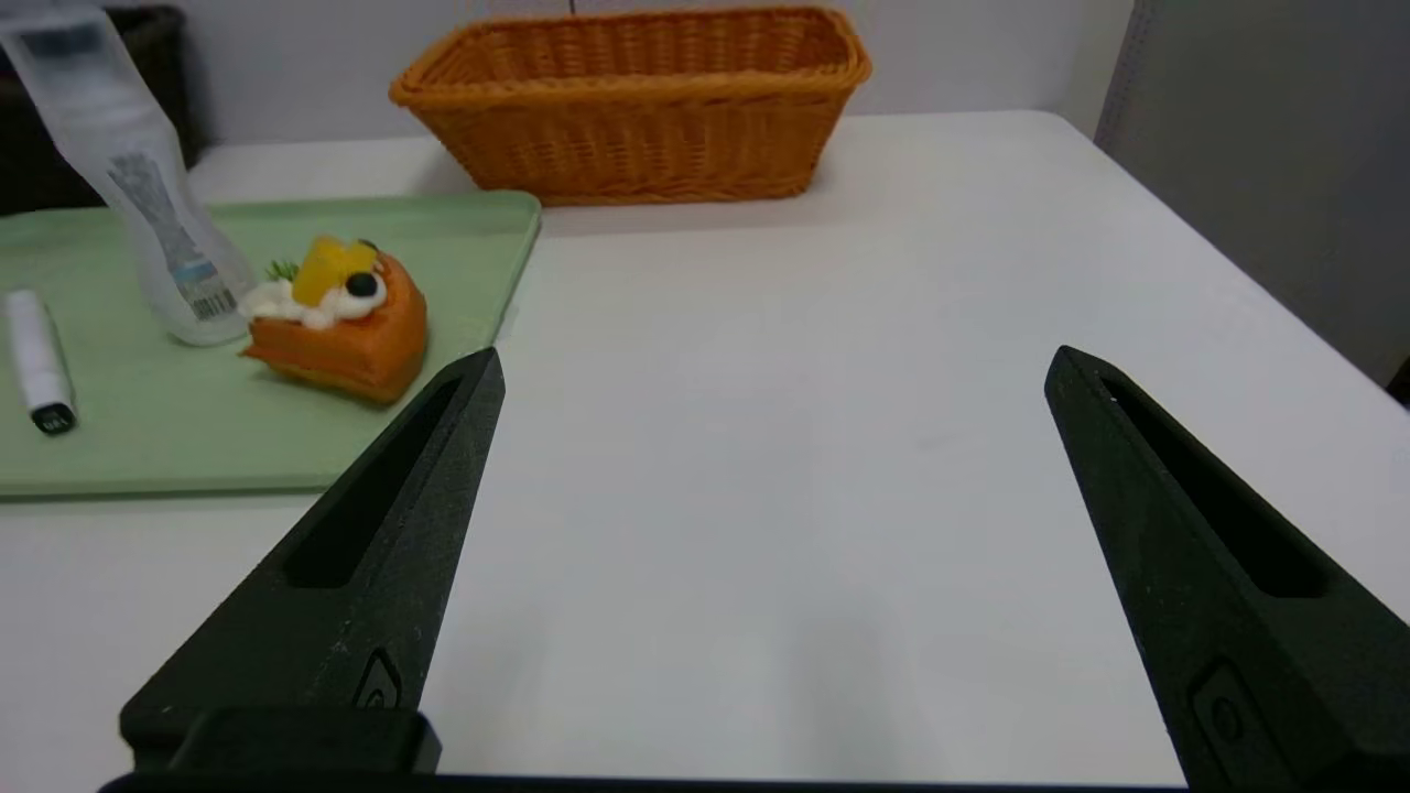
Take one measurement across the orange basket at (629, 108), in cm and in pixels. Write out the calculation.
Actual size ~ 25.6 cm
Edges: (416, 116), (846, 100)
Size in the image = sqrt((846 - 416)**2 + (116 - 100)**2) = 430 px
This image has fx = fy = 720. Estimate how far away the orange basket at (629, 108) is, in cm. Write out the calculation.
Depth = focal length * actual size / size in the image = 720 * 25.6 / 430 = 42.9 cm
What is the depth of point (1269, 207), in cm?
73.1
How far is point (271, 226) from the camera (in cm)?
47.6
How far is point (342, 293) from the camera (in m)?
0.311
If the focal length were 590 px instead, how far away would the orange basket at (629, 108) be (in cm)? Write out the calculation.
Depth = focal length * actual size / size in the image = 590 * 25.6 / 430 = 35.1 cm
